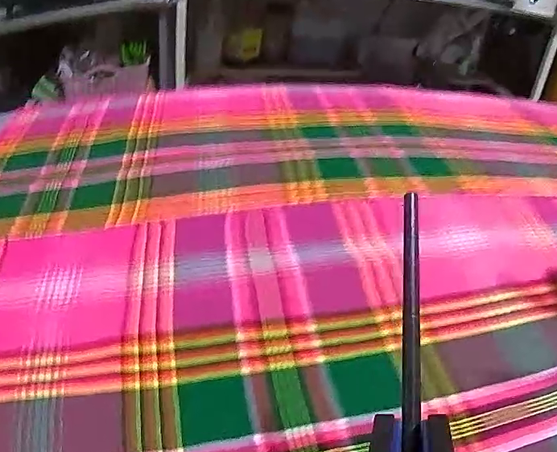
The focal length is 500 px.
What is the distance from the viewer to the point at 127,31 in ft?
3.626

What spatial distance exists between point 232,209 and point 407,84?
1252 millimetres

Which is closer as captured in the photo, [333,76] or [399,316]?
[399,316]

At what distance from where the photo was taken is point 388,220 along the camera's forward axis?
0.346m

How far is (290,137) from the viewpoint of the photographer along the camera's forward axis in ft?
1.468

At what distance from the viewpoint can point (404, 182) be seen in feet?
1.277

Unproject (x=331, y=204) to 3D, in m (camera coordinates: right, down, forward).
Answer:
(0.038, -0.015, 0.362)

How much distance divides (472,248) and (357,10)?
4.336 feet

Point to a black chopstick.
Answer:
[410,302]

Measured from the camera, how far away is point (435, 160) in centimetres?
42.3

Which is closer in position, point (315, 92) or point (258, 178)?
point (258, 178)

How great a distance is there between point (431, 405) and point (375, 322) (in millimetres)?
60

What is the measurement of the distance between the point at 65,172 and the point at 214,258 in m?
0.184

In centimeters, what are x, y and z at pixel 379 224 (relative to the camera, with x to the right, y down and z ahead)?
(7.0, -0.1, 34.2)

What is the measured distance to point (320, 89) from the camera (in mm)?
550

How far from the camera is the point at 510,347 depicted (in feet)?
0.843

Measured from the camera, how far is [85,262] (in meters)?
0.309

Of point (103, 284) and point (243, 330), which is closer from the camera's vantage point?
point (243, 330)

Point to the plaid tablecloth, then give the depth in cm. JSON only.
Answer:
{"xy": [139, 318], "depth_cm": 27.1}
